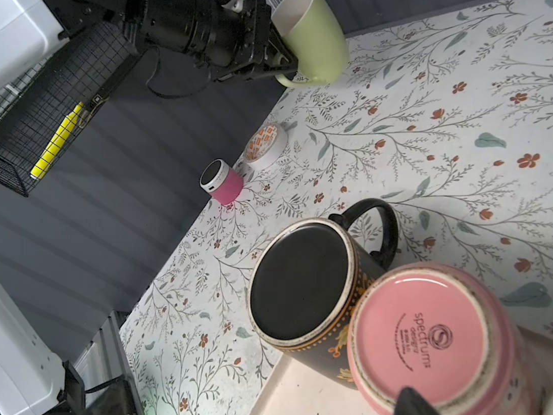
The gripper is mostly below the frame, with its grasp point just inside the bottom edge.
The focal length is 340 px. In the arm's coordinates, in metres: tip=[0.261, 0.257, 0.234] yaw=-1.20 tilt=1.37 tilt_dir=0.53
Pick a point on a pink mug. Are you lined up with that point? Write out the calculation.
Pink mug: at (419, 335)
Going straight down, the gripper lands: below the picture
Error right in the picture ≈ 0.026 m
Error up in the picture ≈ 0.059 m
Picture right, in the arm's axes = (cos(yaw), sin(yaw)) = (cos(-1.20), sin(-1.20)) = (0.362, -0.932)
Picture up, in the arm's axes = (-sin(yaw), cos(yaw)) = (0.932, 0.362)
Move = error right × picture right + error up × picture up = 0.026 × (0.362, -0.932) + 0.059 × (0.932, 0.362) = (0.064, -0.003) m
Target = tip + move = (0.261, 0.257) + (0.064, -0.003) = (0.325, 0.254) m
Distance to move = √(0.064² + (-0.003)²) = 0.064 m
Lined up (within 0.02 m)? 0.064 ≥ 0.02, so no
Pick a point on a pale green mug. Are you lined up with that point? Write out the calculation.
Pale green mug: at (314, 34)
Going straight down, the gripper lands: below the picture
Error right in the picture ≈ 0.043 m
Error up in the picture ≈ 0.416 m
Picture right, in the arm's axes = (cos(yaw), sin(yaw)) = (cos(-1.20), sin(-1.20)) = (0.362, -0.932)
Picture up, in the arm's axes = (-sin(yaw), cos(yaw)) = (0.932, 0.362)
Move = error right × picture right + error up × picture up = 0.043 × (0.362, -0.932) + 0.416 × (0.932, 0.362) = (0.403, 0.111) m
Target = tip + move = (0.261, 0.257) + (0.403, 0.111) = (0.664, 0.368) m
Distance to move = √(0.403² + 0.111²) = 0.418 m
Lined up (within 0.02 m)? 0.418 ≥ 0.02, so no
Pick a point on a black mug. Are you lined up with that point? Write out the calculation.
Black mug: at (299, 283)
Going straight down, the gripper lands: below the picture
Error right in the picture ≈ -0.044 m
Error up in the picture ≈ 0.126 m
Picture right, in the arm's axes = (cos(yaw), sin(yaw)) = (cos(-1.20), sin(-1.20)) = (0.362, -0.932)
Picture up, in the arm's axes = (-sin(yaw), cos(yaw)) = (0.932, 0.362)
Move = error right × picture right + error up × picture up = -0.044 × (0.362, -0.932) + 0.126 × (0.932, 0.362) = (0.102, 0.087) m
Target = tip + move = (0.261, 0.257) + (0.102, 0.087) = (0.363, 0.344) m
Distance to move = √(0.102² + 0.087²) = 0.134 m
Lined up (within 0.02 m)? 0.134 ≥ 0.02, so no
